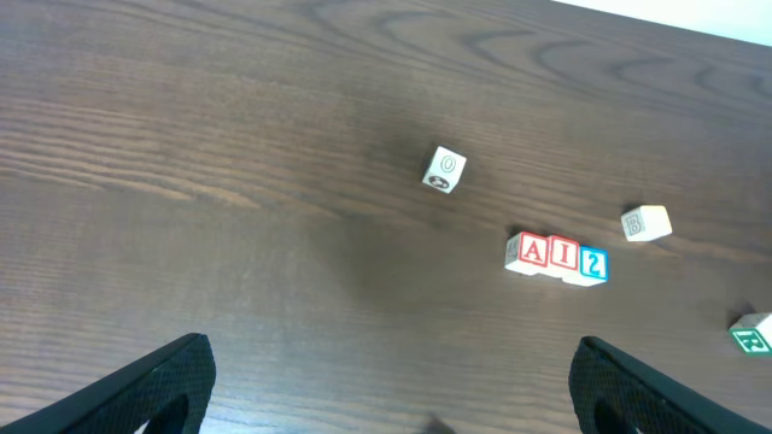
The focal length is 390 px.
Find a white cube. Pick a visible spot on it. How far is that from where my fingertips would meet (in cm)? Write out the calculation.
Where the fingertips would meet: pixel (385, 356), depth ≈ 9.5 cm
White cube: pixel (647, 227), depth ≈ 39.5 cm
Ahead = object depth − fingertip depth = 39.5 − 9.5 = 30.0 cm
Right of the fingertips ≈ 26.3 cm
Down from the fingertips ≈ -2.4 cm
Total distance = √(ahead² + right² + down²) = √(30.0² + 26.3² + (-2.4)²) = 40.0 cm
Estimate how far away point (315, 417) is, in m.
0.313
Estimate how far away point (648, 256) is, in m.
0.418
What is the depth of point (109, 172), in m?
0.349
